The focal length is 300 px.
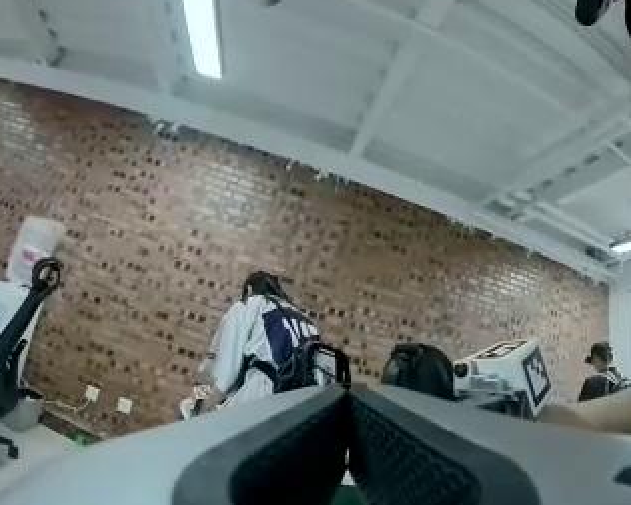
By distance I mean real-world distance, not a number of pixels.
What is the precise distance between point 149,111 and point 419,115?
7.275 feet

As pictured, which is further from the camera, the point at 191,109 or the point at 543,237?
the point at 543,237

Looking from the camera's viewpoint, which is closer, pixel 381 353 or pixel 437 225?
pixel 381 353

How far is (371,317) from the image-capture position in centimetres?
222.0

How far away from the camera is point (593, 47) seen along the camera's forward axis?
106.5cm

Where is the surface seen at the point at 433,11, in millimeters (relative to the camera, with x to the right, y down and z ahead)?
(565, -1188, 1167)

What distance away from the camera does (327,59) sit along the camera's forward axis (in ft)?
6.103

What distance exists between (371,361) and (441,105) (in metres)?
1.945

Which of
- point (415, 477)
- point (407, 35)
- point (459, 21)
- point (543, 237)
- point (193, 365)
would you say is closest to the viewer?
point (415, 477)

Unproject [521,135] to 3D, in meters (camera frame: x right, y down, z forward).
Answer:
(1.555, -0.880, 1.900)

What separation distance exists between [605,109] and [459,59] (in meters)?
1.048

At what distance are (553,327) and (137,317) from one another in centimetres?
362.7

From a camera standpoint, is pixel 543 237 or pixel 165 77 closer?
pixel 165 77

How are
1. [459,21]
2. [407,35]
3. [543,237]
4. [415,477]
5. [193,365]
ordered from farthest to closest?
[543,237] > [193,365] > [407,35] > [459,21] > [415,477]

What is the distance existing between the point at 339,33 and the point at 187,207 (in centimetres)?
160.1

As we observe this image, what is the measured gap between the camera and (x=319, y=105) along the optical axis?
232.4cm

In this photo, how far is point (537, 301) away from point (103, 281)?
3710 mm

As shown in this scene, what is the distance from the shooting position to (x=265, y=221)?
224.7cm

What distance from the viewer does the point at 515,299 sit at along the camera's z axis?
8.128 feet

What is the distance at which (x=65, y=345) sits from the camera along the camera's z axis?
5.854ft

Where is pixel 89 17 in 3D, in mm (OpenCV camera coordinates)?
(-1929, -1904, 1804)

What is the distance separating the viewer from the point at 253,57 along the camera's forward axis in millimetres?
1991

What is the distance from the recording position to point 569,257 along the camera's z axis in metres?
2.633
